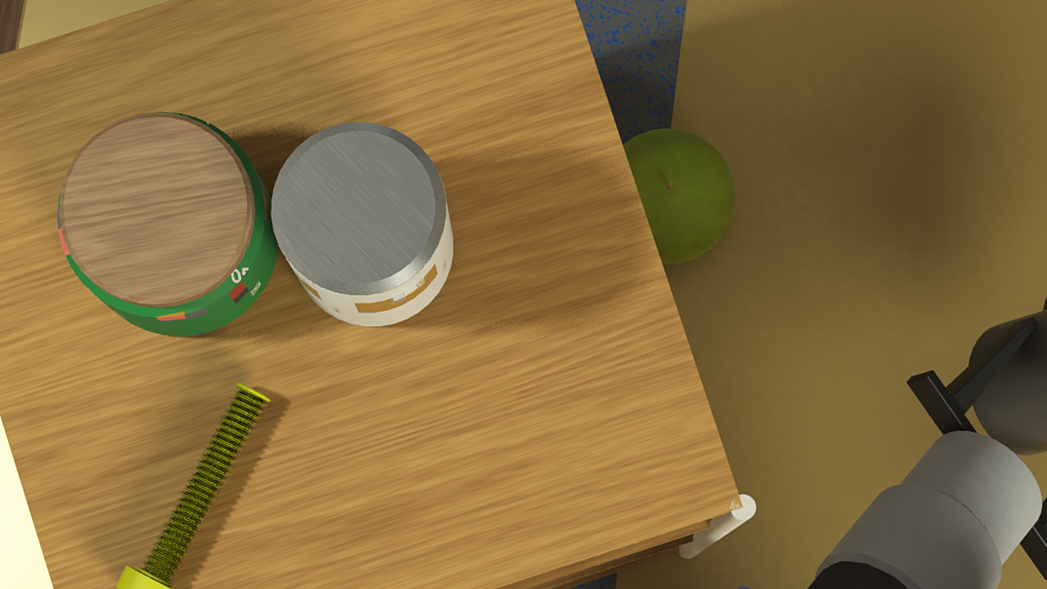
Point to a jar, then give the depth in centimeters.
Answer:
[168, 223], 126.9 centimeters

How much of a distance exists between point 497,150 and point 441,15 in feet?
0.200

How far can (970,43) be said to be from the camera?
1.870 meters

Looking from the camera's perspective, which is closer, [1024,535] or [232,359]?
[232,359]

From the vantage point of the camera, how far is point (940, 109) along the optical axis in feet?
6.120

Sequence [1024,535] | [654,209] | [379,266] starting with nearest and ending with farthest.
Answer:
[379,266] → [1024,535] → [654,209]

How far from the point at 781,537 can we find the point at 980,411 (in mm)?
172

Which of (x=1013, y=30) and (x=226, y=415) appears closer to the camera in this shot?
(x=226, y=415)

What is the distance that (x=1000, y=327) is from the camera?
1724mm

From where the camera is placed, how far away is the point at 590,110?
1.374 metres

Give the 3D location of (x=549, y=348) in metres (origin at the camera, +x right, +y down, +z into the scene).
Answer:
(0.011, 0.022, 1.363)

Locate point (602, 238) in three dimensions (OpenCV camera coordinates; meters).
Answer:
(0.033, -0.023, 1.368)

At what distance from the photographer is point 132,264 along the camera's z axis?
1.268 meters

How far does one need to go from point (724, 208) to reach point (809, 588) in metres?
0.291

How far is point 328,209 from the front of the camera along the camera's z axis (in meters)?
1.246

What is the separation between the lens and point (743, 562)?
1837 mm

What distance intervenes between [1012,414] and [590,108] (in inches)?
16.46

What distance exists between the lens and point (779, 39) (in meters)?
1.870
